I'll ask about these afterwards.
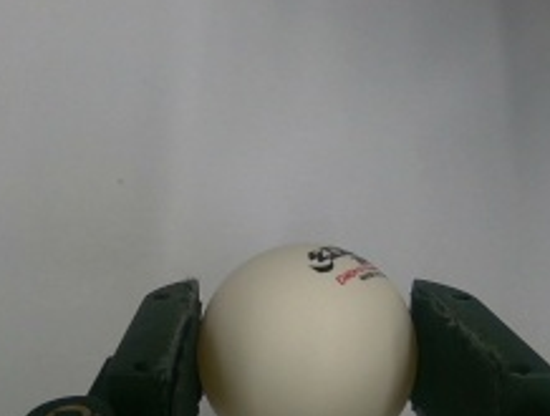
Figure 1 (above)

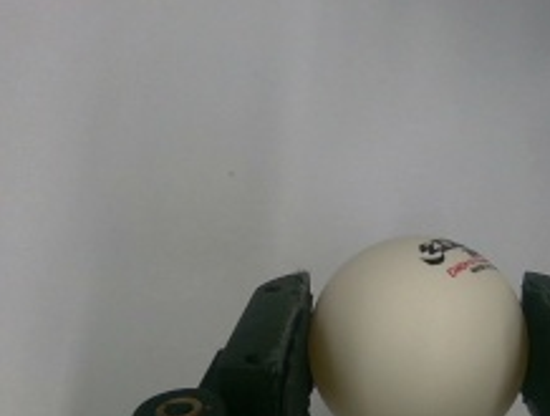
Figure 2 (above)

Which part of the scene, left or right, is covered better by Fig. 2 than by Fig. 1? Left.
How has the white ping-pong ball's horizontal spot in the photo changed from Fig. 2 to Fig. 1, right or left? Left.
